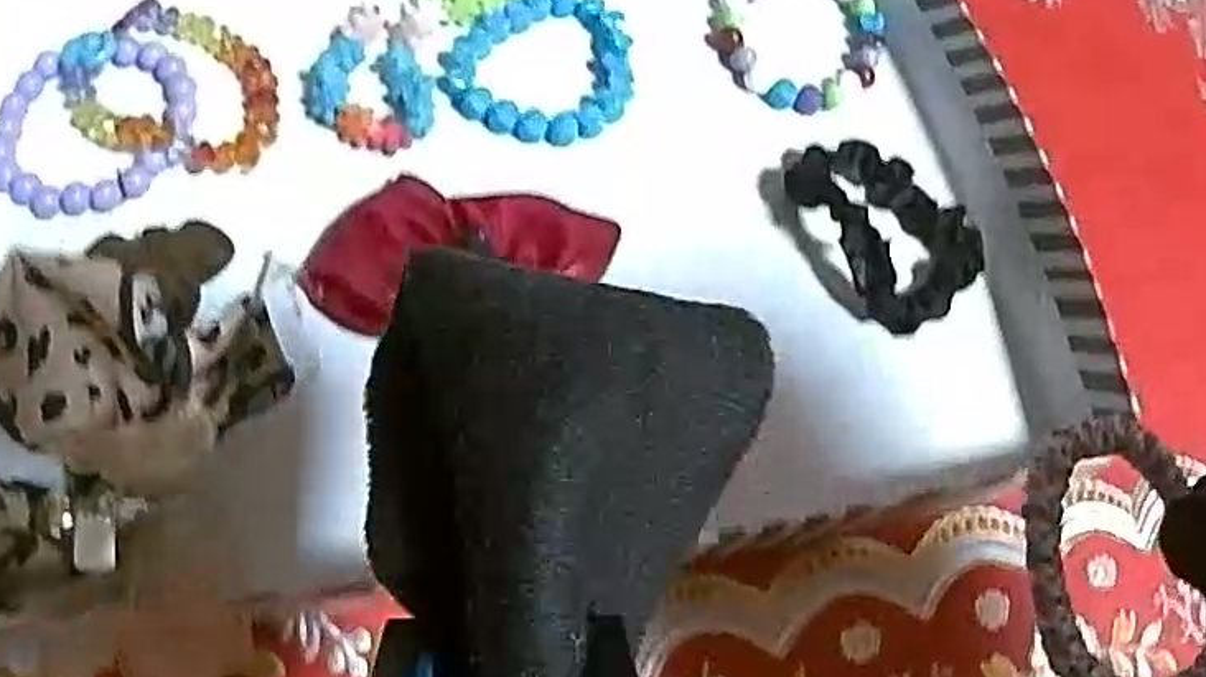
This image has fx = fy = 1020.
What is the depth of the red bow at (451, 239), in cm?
28.0
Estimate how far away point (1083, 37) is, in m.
0.366
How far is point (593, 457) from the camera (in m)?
0.126
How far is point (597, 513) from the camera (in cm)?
12.4
